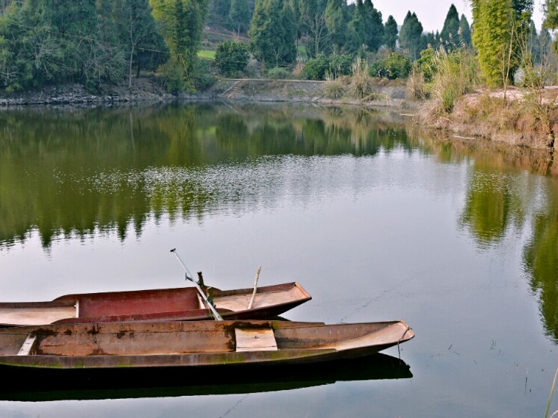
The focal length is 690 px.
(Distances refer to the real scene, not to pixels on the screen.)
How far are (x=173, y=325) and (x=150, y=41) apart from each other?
55526 mm

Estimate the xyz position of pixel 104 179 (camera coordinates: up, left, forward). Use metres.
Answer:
(0.92, 5.41, 21.69)

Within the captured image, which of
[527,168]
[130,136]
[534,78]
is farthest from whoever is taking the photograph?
[130,136]

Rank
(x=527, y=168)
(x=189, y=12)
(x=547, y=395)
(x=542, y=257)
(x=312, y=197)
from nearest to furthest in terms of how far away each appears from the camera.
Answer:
(x=547, y=395) → (x=542, y=257) → (x=312, y=197) → (x=527, y=168) → (x=189, y=12)

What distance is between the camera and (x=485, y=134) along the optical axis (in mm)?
31237

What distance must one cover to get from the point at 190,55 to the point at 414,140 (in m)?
35.1

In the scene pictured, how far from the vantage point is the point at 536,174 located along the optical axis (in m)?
21.9

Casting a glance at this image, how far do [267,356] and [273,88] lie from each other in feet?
191

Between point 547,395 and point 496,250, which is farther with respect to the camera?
point 496,250

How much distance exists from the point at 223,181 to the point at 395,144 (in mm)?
12294

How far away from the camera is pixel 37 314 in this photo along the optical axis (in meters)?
9.74

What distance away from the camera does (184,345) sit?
8.91 m

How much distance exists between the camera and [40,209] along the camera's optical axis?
17674 mm

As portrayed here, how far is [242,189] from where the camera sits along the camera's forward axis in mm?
20470

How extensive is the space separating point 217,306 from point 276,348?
76.7 inches

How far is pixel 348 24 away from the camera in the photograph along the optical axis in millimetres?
74929

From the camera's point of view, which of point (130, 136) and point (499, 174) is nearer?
point (499, 174)

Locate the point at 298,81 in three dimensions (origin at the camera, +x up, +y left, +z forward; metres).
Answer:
(12.16, -1.85, 64.99)

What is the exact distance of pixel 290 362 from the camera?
8.46 meters

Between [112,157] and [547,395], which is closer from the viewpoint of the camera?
[547,395]

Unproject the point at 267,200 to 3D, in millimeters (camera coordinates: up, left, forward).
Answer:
(246, 297, 18965)

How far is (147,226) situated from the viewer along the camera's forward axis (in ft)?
52.7

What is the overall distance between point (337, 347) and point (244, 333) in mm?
1276
